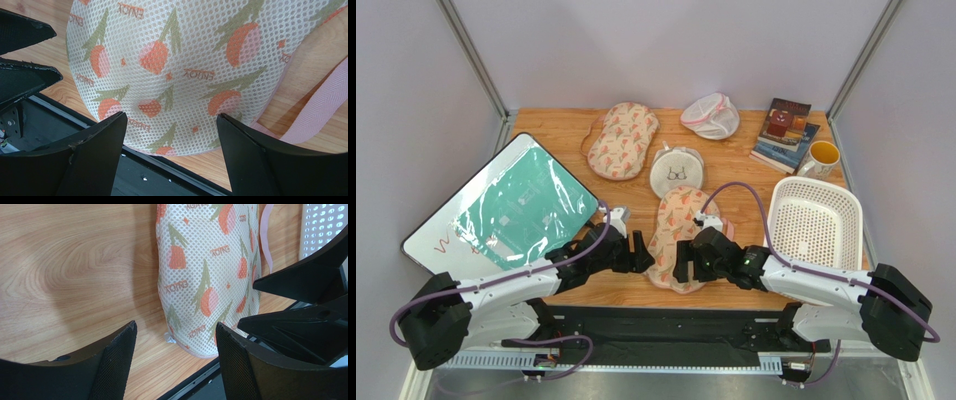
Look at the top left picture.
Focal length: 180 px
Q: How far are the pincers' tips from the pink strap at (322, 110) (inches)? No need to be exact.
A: 5 inches
